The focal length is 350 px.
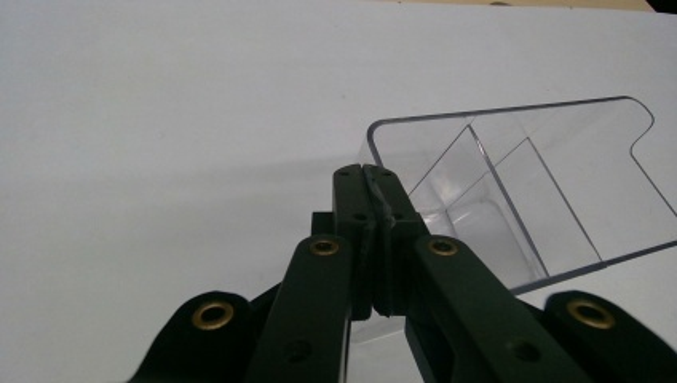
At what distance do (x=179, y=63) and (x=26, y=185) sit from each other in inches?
4.52

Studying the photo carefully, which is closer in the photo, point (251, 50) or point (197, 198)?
point (197, 198)

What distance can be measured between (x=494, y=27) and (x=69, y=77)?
34.3 cm

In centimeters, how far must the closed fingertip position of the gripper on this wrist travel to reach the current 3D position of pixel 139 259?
12.8

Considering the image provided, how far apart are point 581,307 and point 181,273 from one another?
0.169m

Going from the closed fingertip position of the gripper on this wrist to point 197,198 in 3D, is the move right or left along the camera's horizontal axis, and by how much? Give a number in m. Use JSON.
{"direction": "left", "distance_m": 0.089}

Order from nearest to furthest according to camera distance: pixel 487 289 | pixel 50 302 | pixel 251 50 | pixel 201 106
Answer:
pixel 487 289, pixel 50 302, pixel 201 106, pixel 251 50

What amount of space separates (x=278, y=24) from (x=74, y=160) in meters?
0.170

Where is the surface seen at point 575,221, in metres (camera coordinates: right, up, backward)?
(0.166, -0.020, -0.241)

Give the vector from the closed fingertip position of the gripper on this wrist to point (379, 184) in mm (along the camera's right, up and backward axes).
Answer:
(2, 10, 10)

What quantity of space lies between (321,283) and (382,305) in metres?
0.030

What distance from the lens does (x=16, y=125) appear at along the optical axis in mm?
192

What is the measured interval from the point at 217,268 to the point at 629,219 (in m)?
0.285

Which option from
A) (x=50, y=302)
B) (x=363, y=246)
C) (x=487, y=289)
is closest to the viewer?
(x=487, y=289)

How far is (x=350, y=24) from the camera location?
0.286 metres

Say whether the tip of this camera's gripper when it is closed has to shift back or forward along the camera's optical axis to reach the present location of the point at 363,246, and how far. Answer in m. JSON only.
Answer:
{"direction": "back", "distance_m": 0.027}

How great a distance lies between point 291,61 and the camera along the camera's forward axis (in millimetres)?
254

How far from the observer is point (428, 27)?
0.305 metres

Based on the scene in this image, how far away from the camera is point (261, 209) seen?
0.653ft

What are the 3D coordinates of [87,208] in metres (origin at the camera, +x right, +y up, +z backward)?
(-0.131, -0.009, -0.180)

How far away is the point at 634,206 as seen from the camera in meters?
0.257

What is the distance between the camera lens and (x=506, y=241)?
22.8cm

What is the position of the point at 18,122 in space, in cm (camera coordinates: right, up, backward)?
(-18.0, 3.9, -19.3)

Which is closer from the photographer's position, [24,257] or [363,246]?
[363,246]

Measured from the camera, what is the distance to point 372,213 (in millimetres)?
91

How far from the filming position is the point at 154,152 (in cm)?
20.1
